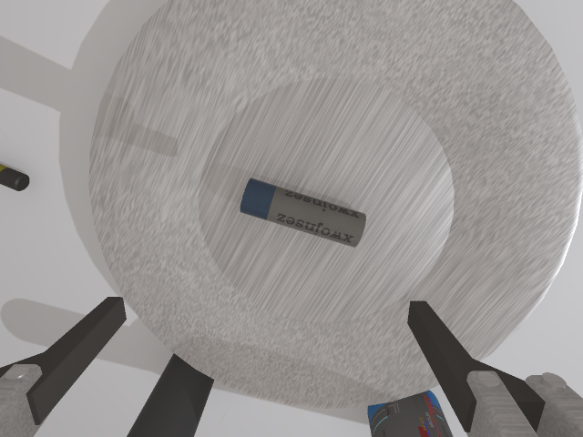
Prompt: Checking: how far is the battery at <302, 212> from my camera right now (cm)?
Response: 18.4 centimeters

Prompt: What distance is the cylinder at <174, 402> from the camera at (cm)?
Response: 20.0 centimeters

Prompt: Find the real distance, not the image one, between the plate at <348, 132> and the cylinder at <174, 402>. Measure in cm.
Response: 19.0 centimeters

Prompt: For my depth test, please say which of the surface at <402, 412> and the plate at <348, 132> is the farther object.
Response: the surface at <402, 412>

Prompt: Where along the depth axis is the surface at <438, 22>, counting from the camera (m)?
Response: 0.158 meters

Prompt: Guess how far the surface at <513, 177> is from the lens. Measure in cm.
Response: 18.2 centimeters

